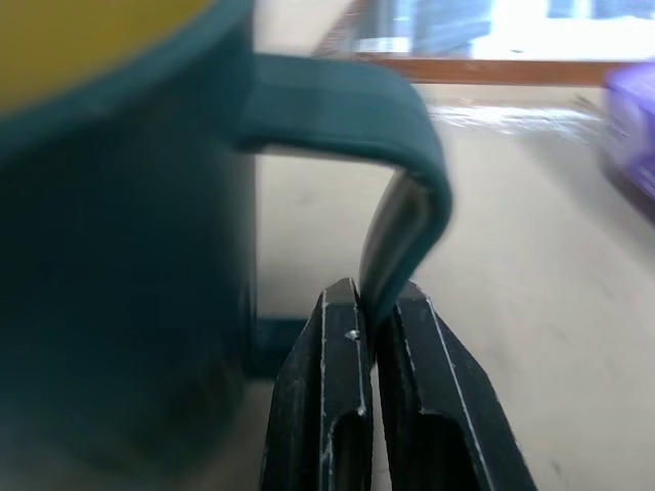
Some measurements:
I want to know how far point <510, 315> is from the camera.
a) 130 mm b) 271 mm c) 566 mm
a
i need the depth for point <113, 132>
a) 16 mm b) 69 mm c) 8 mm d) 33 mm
b
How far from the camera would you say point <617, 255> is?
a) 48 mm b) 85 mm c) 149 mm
c
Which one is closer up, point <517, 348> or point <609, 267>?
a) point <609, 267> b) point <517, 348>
b
